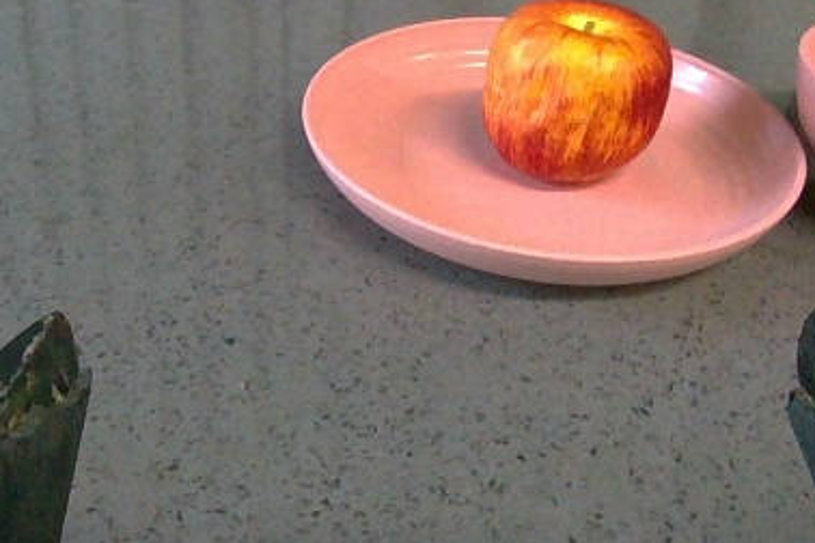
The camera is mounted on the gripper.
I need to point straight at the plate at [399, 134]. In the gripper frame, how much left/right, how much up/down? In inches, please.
0.6 inches right and 4.4 inches down.
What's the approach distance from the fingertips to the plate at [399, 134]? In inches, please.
Approx. 9.6 inches.
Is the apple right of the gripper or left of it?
Right.
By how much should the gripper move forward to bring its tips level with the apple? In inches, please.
Approx. 7.5 inches.
